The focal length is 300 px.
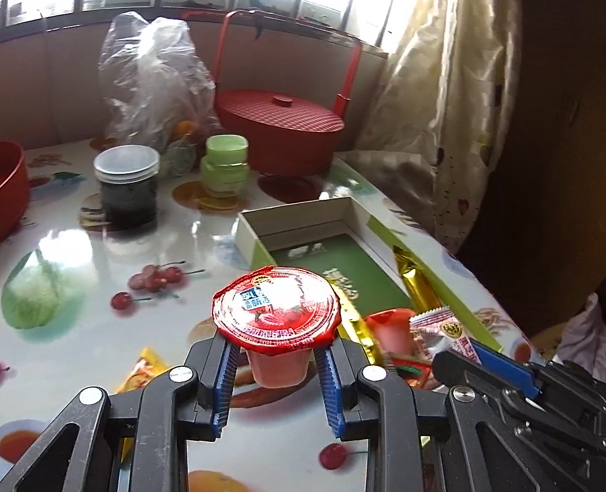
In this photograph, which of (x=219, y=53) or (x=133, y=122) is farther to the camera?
(x=219, y=53)

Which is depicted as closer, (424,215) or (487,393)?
(487,393)

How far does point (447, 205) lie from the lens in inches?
26.58

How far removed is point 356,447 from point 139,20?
500mm

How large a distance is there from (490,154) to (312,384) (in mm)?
699

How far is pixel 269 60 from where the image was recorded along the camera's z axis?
514 mm

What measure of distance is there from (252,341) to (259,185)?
1.059 ft

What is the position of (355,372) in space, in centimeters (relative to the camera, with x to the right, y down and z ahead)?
(1.6, 3.8, 8.4)

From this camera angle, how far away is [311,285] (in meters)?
0.118

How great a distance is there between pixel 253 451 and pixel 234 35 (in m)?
0.596

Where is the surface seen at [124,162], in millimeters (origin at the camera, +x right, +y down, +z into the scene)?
(-176, -83, 254)

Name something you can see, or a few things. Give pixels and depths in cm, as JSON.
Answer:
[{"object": "curtain", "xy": [438, 107], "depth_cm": 62.6}, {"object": "red-lidded jelly cup", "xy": [277, 315], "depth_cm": 10.3}, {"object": "plastic bag", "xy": [153, 77], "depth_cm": 28.5}, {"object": "dark jar", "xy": [127, 188], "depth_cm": 25.6}, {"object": "green jar", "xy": [225, 166], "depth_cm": 32.8}, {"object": "red lidded basket", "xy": [281, 131], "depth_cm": 38.7}]

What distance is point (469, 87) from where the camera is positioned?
0.576m

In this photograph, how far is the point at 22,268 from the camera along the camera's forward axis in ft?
0.617

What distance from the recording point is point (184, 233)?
288 mm

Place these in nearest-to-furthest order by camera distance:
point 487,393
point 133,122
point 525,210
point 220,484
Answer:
point 487,393
point 220,484
point 133,122
point 525,210

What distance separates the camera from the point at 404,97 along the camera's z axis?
686mm

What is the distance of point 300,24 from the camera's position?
0.510 m
